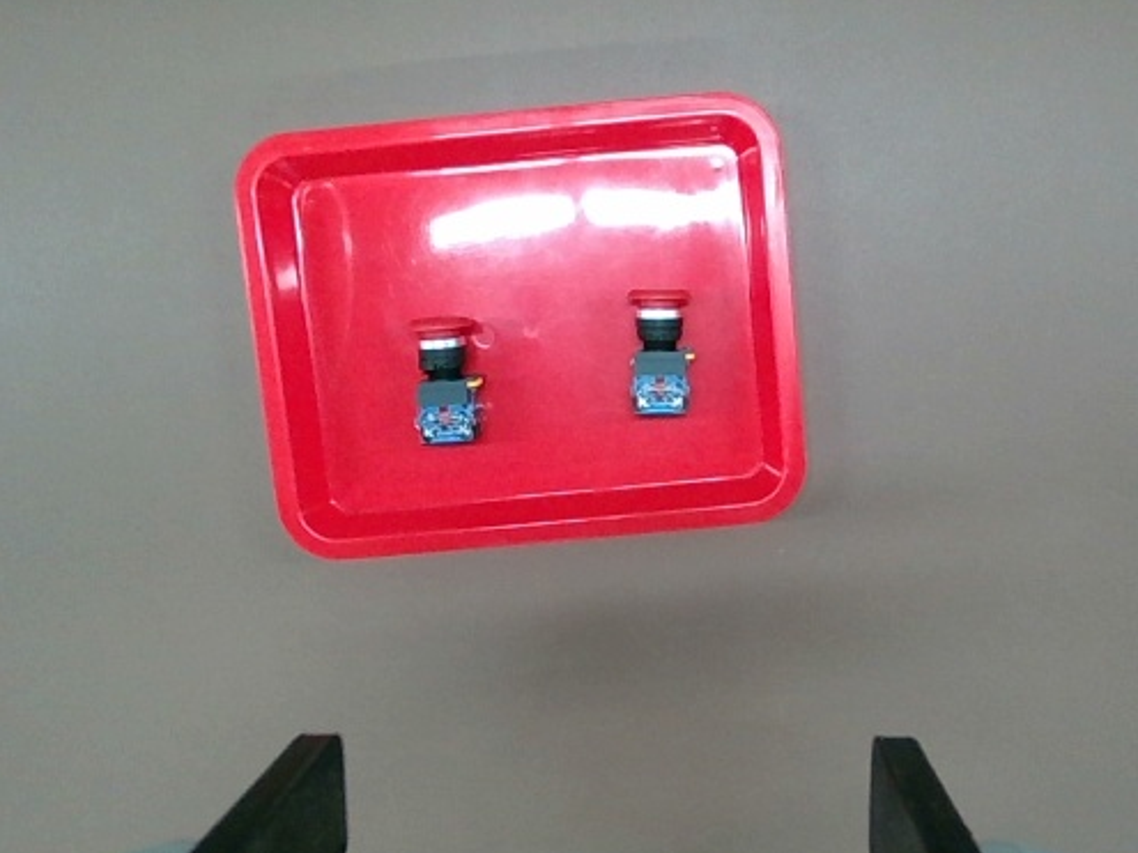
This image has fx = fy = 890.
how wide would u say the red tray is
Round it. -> roughly 33 centimeters
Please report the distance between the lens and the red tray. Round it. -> The camera is 56 centimeters from the red tray.
